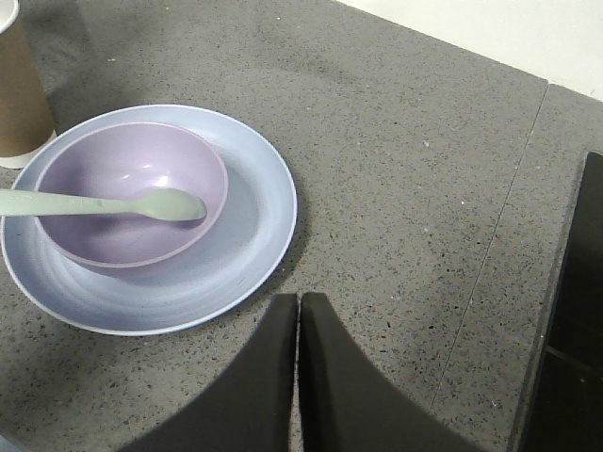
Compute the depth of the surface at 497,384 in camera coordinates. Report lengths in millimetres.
331 mm

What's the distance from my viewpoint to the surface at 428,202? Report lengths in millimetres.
424 mm

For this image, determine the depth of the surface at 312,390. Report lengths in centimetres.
8.3 cm

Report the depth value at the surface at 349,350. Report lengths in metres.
0.087 m

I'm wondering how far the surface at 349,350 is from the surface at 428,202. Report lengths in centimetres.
35.4 cm

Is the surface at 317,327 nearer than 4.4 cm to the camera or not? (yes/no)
No

